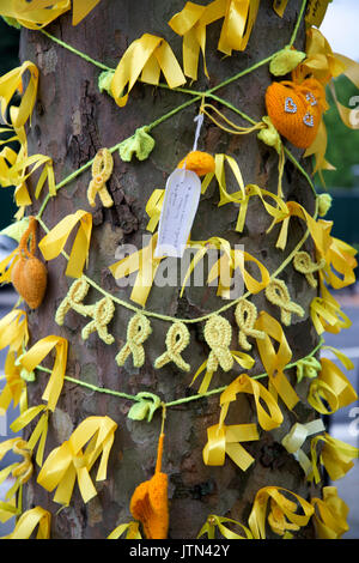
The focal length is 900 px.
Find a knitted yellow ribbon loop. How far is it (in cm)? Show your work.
Location: (218, 343)
Opposite edges: (217, 315), (224, 370)
Size in pixels = sqrt((224 - 217)^2 + (370 - 315)^2) = 55 px
Actual size ≈ 8.3 cm
Depth = focal length * actual size / size in pixels = 900 * 8.3 / 55 = 135.8 cm
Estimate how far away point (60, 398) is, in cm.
142.5
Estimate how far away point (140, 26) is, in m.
1.317
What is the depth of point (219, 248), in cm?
133.9
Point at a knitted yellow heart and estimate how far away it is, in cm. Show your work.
Location: (29, 270)
Opposite edges: (30, 218), (31, 308)
Size in pixels = sqrt((31 - 30)^2 + (308 - 218)^2) = 90 px
Actual size ≈ 14.2 cm
Depth = focal length * actual size / size in pixels = 900 * 14.2 / 90 = 142.0 cm
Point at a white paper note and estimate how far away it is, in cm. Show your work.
Location: (177, 212)
Opposite edges: (168, 255), (188, 170)
Size in pixels = sqrt((188 - 168)^2 + (255 - 170)^2) = 87 px
Actual size ≈ 12.5 cm
Depth = focal length * actual size / size in pixels = 900 * 12.5 / 87 = 129.3 cm
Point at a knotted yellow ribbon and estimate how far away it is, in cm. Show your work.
Location: (275, 358)
Opposite edges: (263, 312), (290, 409)
Size in pixels = sqrt((290 - 263)^2 + (409 - 312)^2) = 101 px
Actual size ≈ 15.6 cm
Depth = focal length * actual size / size in pixels = 900 * 15.6 / 101 = 139.0 cm
